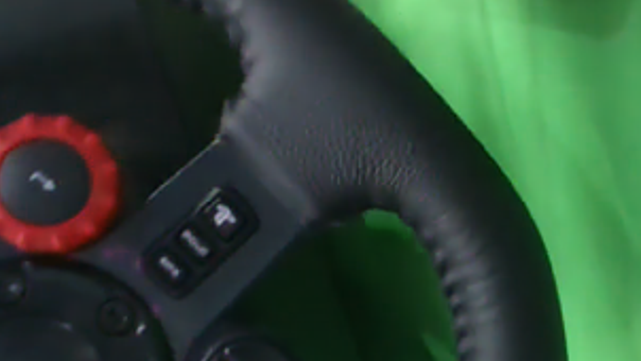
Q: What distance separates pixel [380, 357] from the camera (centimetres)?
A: 37.6 centimetres.
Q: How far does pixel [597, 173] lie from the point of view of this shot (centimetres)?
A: 31.3 centimetres.
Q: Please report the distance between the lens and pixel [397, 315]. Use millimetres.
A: 369 millimetres.
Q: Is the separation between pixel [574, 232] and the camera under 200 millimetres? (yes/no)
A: No.
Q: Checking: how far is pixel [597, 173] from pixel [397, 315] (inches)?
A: 3.9 inches.
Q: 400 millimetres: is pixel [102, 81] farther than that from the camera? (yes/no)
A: No.
